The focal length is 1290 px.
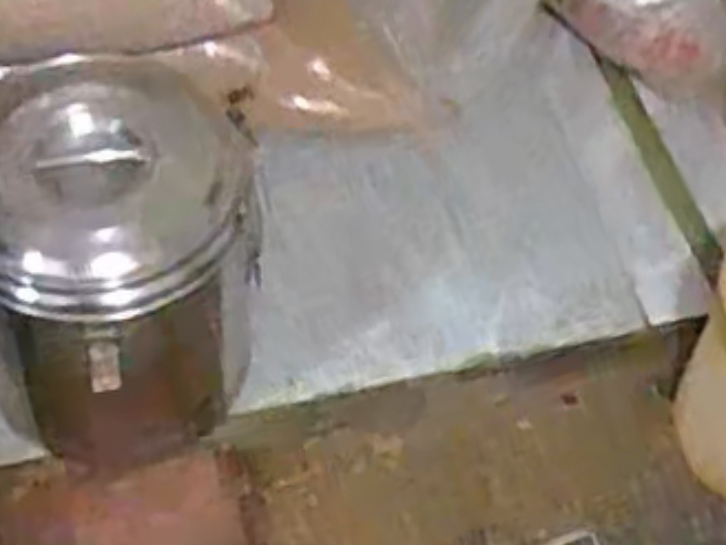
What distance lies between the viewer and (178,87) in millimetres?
1575

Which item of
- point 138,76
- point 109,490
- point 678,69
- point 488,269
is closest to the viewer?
point 138,76

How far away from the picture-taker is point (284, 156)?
187.1cm

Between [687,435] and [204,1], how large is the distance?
2.735 feet

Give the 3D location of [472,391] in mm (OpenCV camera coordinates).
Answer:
(147, 157, 1725)

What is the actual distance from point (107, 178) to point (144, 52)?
9.83 inches

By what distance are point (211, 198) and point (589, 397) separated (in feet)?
1.862

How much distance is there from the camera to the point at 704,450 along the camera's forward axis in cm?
168.7

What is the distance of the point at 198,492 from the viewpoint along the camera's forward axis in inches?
66.74

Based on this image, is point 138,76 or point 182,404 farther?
point 182,404

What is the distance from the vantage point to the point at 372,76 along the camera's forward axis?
6.362ft

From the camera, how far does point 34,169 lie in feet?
4.369

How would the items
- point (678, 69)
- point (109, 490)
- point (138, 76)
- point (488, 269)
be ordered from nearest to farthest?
point (138, 76) < point (109, 490) < point (488, 269) < point (678, 69)

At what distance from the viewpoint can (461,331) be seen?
69.35 inches

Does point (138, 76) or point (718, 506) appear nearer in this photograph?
point (138, 76)

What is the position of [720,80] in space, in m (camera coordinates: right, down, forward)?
(0.567, -0.303, 2.018)

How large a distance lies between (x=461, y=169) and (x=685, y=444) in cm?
51.1

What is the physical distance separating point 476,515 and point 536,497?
8.3 centimetres

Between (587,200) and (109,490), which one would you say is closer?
(109,490)

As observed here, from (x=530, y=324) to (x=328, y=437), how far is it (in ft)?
1.041

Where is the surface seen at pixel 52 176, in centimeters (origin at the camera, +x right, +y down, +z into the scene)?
(-31.6, -9.9, 133.0)

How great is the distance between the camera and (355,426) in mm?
1714

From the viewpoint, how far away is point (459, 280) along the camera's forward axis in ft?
5.961
